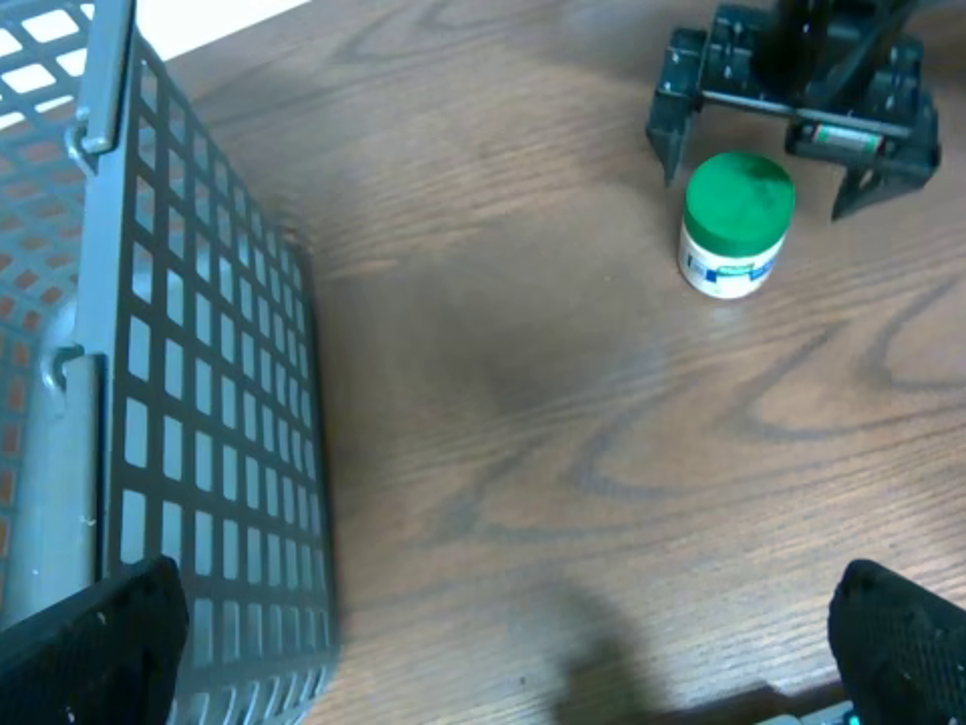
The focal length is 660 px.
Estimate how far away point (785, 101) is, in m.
0.30
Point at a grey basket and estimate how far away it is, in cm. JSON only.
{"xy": [91, 411], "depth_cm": 20.3}
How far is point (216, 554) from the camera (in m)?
0.28
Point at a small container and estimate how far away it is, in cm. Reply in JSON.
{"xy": [739, 198], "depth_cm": 39.9}
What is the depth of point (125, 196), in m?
0.25
